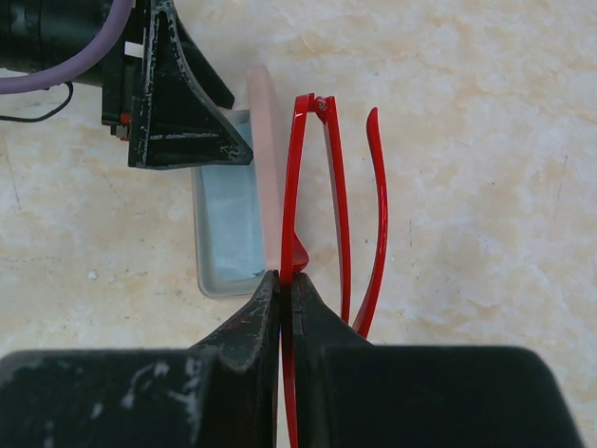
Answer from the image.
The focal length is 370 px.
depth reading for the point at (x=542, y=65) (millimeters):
363
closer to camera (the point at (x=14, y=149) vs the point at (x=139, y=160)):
point at (x=139, y=160)
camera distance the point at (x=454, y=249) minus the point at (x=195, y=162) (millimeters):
62
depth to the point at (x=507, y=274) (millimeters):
313
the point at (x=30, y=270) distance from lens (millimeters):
312
